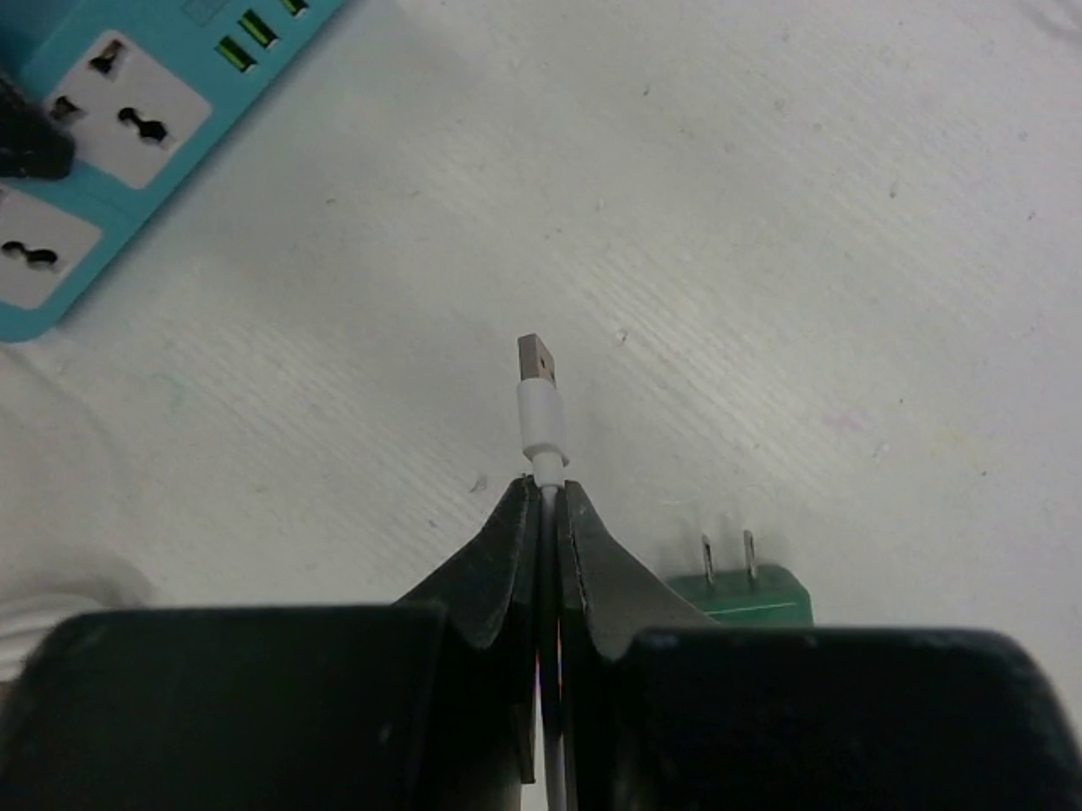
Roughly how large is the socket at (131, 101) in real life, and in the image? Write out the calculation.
Real span ≈ 3.3 cm
Edge pixels: (84, 161), (162, 64)
Span in the image = sqrt((162 - 84)^2 + (161 - 64)^2) = 124 px
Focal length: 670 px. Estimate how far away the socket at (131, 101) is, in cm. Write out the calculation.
Depth = focal length * real span / span in the image = 670 * 3.3 / 124 = 17.8 cm
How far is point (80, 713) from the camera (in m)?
0.031
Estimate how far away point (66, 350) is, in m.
0.217
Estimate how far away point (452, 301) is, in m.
0.210
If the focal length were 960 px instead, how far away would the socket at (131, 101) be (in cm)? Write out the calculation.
Depth = focal length * real span / span in the image = 960 * 3.3 / 124 = 25.5 cm
